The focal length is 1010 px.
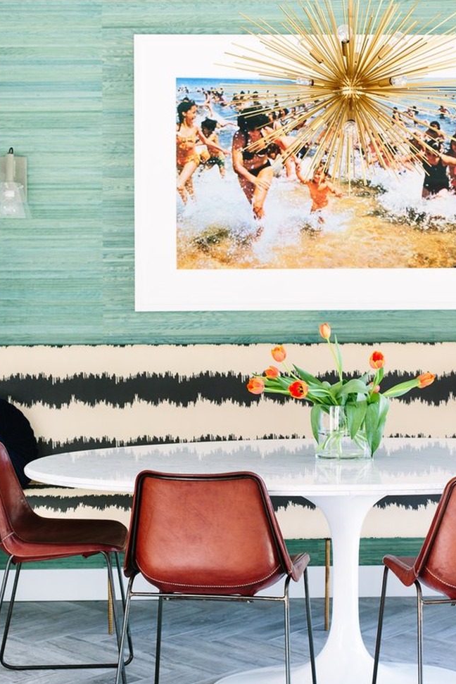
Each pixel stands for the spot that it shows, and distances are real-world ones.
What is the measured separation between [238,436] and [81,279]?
3.20 ft

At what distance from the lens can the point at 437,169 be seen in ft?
14.7

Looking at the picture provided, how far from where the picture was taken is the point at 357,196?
445cm

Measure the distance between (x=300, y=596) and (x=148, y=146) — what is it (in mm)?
2047

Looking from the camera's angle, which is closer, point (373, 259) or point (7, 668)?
point (7, 668)

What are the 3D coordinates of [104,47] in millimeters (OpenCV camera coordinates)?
(-536, -1277, 4422)

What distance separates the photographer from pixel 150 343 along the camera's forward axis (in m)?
4.44

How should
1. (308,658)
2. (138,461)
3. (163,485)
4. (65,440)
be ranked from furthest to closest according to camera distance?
(65,440)
(308,658)
(138,461)
(163,485)

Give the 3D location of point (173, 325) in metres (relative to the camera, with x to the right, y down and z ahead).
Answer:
(-0.24, -0.07, 4.45)

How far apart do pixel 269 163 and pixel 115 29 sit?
885 millimetres

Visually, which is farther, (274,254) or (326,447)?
(274,254)

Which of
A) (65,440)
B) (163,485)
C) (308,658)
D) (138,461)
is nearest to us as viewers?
(163,485)

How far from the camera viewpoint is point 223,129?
4430mm

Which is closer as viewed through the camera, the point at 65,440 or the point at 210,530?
the point at 210,530

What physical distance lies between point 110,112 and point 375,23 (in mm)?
1220

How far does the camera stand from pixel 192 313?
14.6 ft

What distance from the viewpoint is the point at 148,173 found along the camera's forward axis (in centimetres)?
442

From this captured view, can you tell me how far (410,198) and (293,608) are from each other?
6.03 ft

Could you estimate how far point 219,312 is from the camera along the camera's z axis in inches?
176

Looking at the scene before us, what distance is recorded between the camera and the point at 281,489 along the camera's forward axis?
239 centimetres

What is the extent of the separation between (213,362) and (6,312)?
94 cm

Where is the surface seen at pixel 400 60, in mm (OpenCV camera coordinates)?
(500, -816, 2945)

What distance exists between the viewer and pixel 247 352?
4339mm
